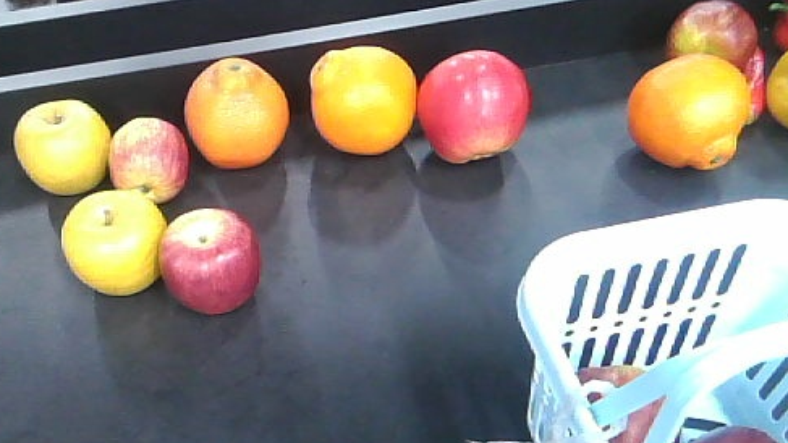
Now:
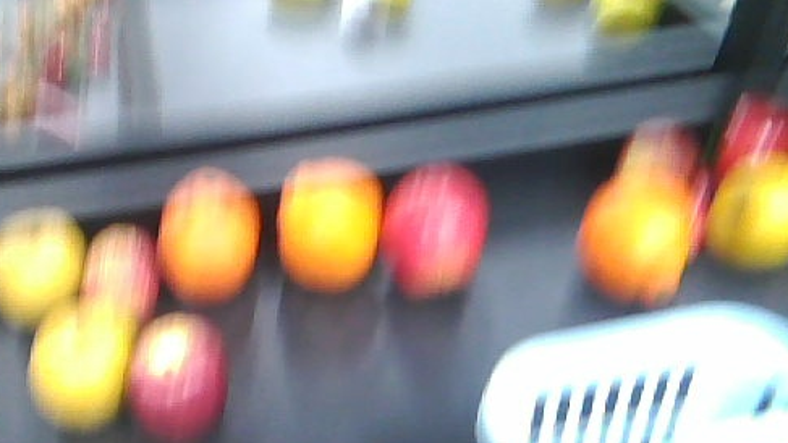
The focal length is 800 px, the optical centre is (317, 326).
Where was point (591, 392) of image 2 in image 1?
[634, 273]
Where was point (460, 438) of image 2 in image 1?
[498, 309]
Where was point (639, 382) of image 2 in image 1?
[686, 263]
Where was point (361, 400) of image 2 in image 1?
[396, 273]
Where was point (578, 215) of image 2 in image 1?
[630, 75]
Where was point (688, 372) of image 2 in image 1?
[738, 251]
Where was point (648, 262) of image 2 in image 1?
[703, 128]
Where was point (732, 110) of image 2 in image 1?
out of view
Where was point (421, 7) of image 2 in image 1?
out of view
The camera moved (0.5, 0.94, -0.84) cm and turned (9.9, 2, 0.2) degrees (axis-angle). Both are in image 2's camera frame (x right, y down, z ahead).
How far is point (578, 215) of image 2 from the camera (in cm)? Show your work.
Match in image 1: (630, 75)
Lens distortion: small
With the camera's turn undone = (630, 75) rotated by (-9.9, -2, -0.2) degrees = (587, 222)
Shift in x = 587 - 578 = 9 px, too small to triangulate
Depth ≈ 84.7 cm
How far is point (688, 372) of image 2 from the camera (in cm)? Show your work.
Match in image 1: (738, 251)
Lens distortion: small
With the camera's turn undone = (738, 251) rotated by (-9.9, -2, -0.2) degrees = (702, 388)
Shift in y = 388 - 372 = 16 px
Pixels from centre = 388 - 326 = 62 px
Depth = (focal length · move down - pixels from centre · move ahead) / shift = (800 · 0.94 - 62 · (-0.84)) / 16 = (752 - (-52.08)) / 16 = 804.08 / 16 = 50.3 cm
